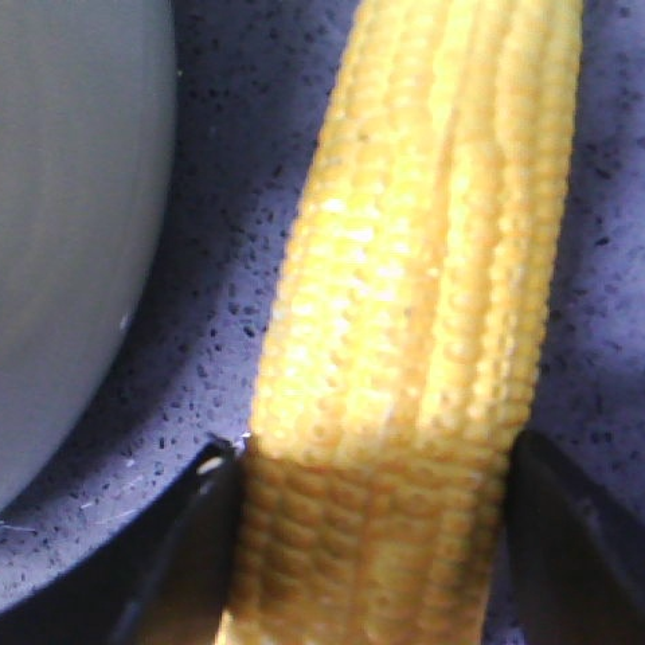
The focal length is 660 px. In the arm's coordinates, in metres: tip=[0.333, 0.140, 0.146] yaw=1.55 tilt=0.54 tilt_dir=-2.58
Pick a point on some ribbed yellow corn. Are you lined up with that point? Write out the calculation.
Ribbed yellow corn: at (397, 379)
Where the gripper would land: (377, 487)
Offset right in the image ≈ 0.010 m
Offset up in the image ≈ 0.020 m
Image right, in the arm's axes = (cos(yaw), sin(yaw)) = (cos(1.55), sin(1.55)) = (0.021, 1.000)
Image up, in the arm's axes = (-sin(yaw), cos(yaw)) = (-1.000, 0.021)
Move = offset right × image right + offset up × image up = 0.010 × (0.021, 1.000) + 0.020 × (-1.000, 0.021) = (-0.020, 0.010) m
Goal = tip + move = (0.333, 0.140) + (-0.020, 0.010) = (0.313, 0.150) m
Distance to move = √((-0.020)² + 0.010²) = 0.022 m
Lined up (within 0.02 m)? 0.022 ≥ 0.02, so no
